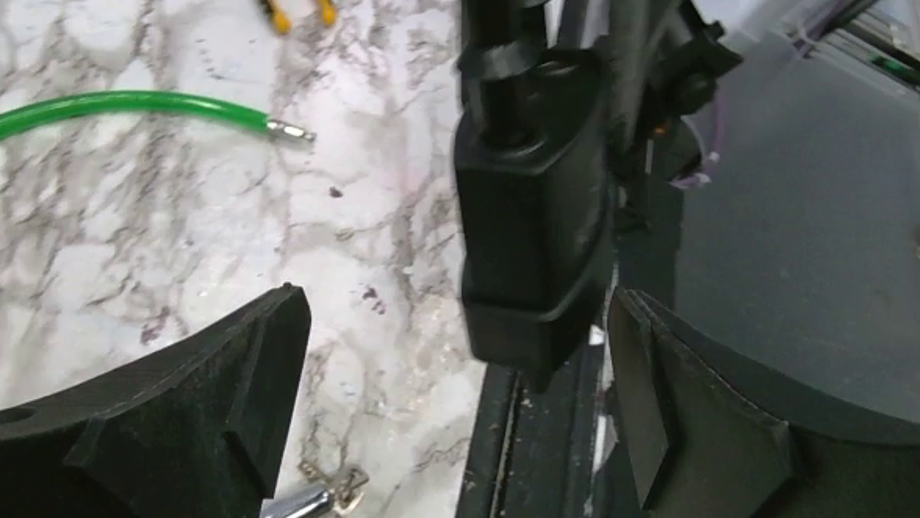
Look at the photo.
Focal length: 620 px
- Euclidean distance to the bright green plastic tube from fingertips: 36.6 cm.
